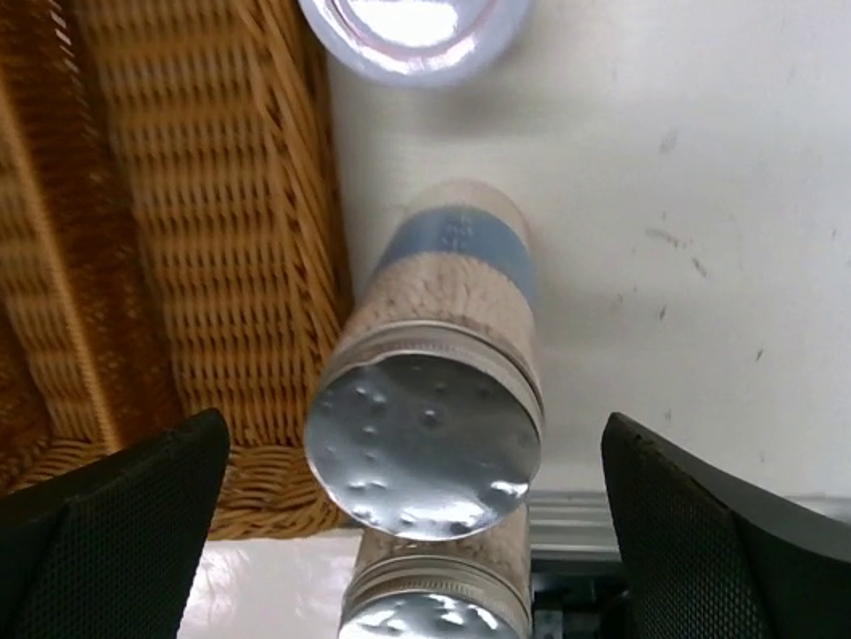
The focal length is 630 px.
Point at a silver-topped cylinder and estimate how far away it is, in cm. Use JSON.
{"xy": [436, 614], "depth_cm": 17.6}
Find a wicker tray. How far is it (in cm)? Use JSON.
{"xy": [137, 250], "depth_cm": 28.3}
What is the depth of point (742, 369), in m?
0.296
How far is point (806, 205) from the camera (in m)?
0.257
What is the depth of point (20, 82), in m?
0.215
